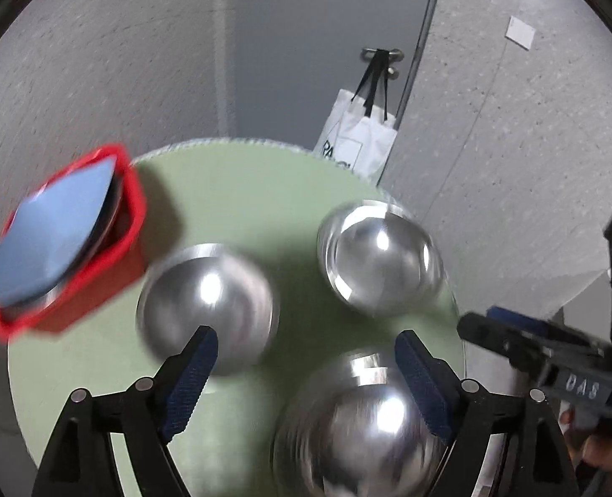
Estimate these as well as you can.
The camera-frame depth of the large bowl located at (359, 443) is 6.6 inches.
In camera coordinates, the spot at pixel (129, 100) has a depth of 25.4 inches.
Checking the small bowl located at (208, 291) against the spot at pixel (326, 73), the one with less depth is the small bowl located at (208, 291).
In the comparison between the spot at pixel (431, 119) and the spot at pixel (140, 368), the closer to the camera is the spot at pixel (140, 368).
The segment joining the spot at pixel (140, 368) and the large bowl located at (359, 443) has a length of 7.9 inches.
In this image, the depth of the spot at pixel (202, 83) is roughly 35.1 inches.
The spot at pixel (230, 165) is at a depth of 14.1 inches.
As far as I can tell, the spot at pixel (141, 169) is 13.2 inches from the camera.
